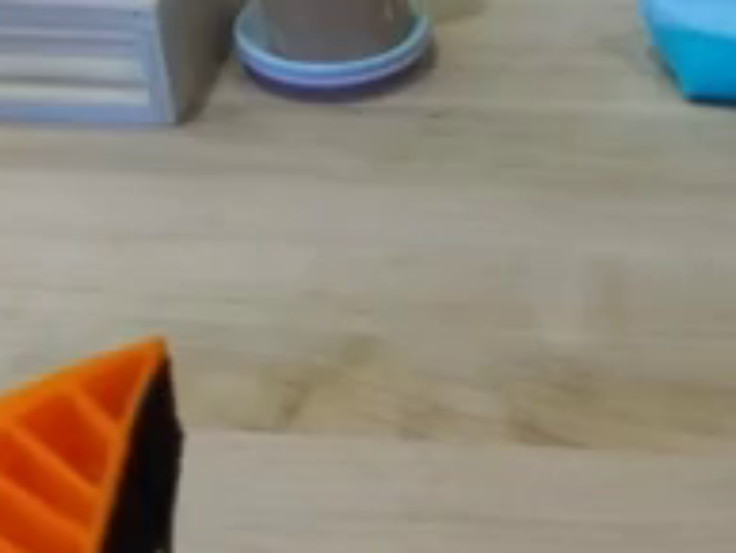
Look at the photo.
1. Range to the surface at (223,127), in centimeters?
It's 54.3cm away.
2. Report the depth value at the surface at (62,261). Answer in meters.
Estimated at 0.481m.
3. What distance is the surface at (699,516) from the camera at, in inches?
Somewhere near 14.6in.
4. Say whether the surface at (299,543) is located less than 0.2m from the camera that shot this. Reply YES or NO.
NO
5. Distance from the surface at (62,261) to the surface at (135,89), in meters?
Just about 0.095m.
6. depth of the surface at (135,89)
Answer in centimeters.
Depth: 54.7cm.
